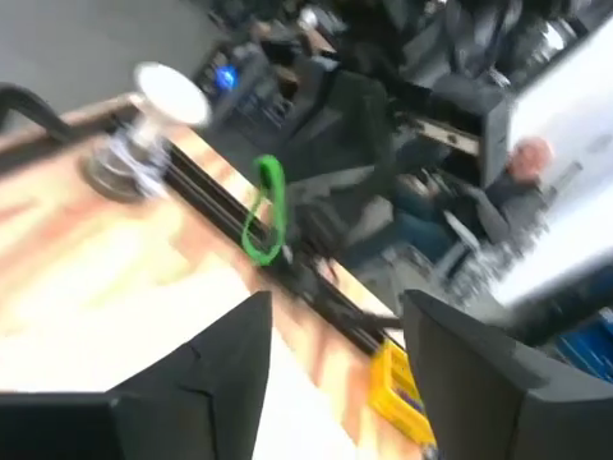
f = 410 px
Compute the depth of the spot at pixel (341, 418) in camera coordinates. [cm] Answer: 60.6cm
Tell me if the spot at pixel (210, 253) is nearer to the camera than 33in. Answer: yes
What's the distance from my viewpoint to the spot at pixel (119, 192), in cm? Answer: 56.6cm
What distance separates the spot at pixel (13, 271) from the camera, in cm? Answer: 41.1cm
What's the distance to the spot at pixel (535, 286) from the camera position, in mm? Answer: 4777mm
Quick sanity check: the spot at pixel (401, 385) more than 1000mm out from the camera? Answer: no
